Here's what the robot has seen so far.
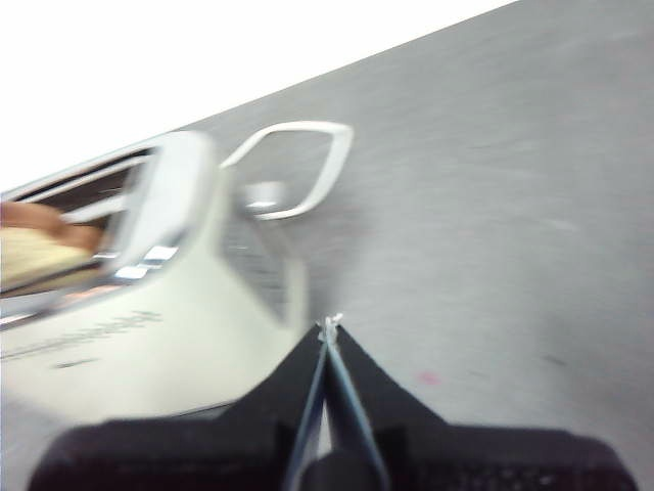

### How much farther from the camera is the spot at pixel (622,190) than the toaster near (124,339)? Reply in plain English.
The spot at pixel (622,190) is 0.091 meters farther back.

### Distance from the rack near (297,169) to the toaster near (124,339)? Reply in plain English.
That's roughly 0.338 meters.

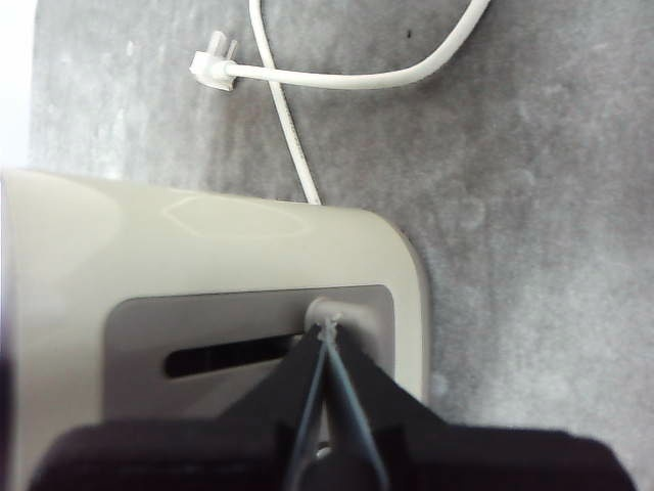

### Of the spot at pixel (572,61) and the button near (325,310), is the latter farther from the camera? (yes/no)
no

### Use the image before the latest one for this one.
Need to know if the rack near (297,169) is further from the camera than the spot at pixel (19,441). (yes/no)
yes

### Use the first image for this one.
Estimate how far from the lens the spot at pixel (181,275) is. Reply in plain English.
Roughly 0.272 meters from the viewpoint.

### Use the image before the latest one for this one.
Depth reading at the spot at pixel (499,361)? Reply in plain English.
The camera is 0.335 meters from the spot at pixel (499,361).

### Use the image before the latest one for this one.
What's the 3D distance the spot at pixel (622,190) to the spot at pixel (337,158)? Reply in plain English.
They're about 0.303 meters apart.

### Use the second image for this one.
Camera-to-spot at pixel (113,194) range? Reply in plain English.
Maybe 0.127 meters.

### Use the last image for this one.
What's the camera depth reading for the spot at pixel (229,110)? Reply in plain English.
0.361 meters, roughly.

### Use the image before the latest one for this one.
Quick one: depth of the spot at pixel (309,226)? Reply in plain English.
The spot at pixel (309,226) sits about 0.505 meters away.

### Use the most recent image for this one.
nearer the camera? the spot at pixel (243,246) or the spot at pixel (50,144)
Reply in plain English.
The spot at pixel (243,246) is nearer.

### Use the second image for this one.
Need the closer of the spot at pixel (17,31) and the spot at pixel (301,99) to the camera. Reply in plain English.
The spot at pixel (301,99) is closer to the camera.

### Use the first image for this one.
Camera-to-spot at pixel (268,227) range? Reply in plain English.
Maybe 0.367 meters.

